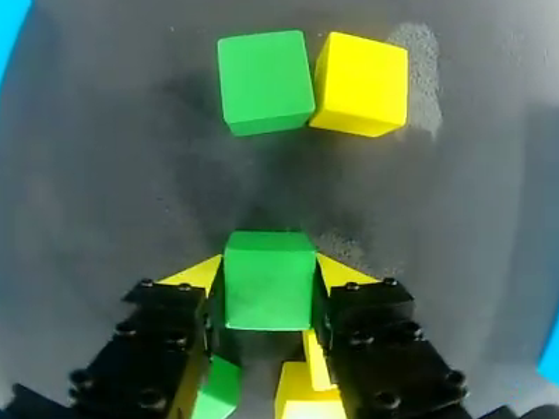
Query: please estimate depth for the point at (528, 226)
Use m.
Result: 0.121m
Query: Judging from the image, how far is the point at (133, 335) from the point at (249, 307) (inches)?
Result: 1.5in
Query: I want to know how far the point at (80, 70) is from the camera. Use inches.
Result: 4.2in
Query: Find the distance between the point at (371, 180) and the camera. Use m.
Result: 0.115m
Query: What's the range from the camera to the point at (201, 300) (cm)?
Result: 8.1cm
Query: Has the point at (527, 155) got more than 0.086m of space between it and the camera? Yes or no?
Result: yes
